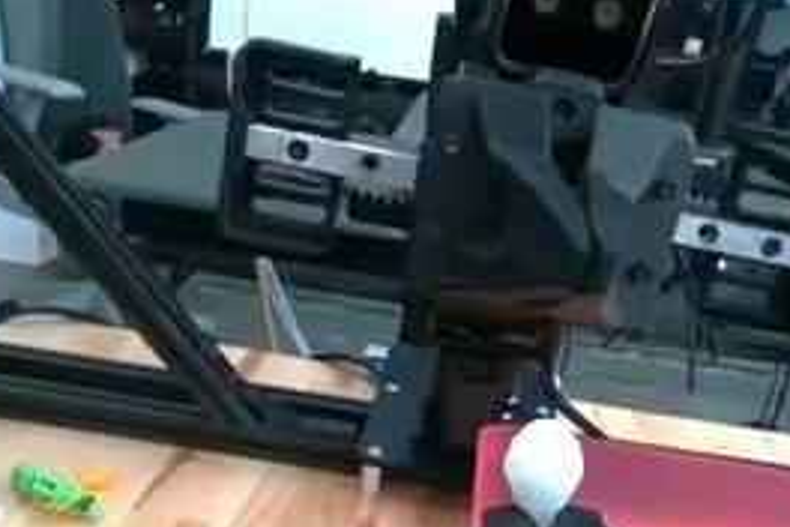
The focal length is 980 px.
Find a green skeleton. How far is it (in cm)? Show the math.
Position in the image: (52, 489)
Opposite edges: (9, 476), (100, 506)
Span in the image = √((100 - 9)² + (506 - 476)²) = 96 px
Real span ≈ 5.3 cm
Distance from the camera = focal length × real span / span in the image = 980 × 5.3 / 96 = 54.1 cm
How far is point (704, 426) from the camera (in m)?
0.758
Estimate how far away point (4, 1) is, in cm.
254.9
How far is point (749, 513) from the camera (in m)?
0.546
